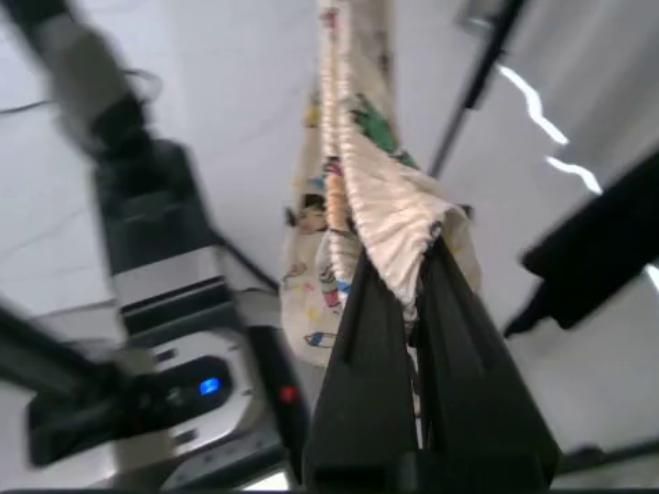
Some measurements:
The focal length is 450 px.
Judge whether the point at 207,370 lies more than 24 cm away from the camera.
Yes

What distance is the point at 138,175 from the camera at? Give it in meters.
About 0.640 m

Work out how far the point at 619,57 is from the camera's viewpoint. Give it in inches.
About 49.4 in

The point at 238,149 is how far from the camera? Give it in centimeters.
About 137.9 cm

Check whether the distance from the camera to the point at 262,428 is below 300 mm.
No

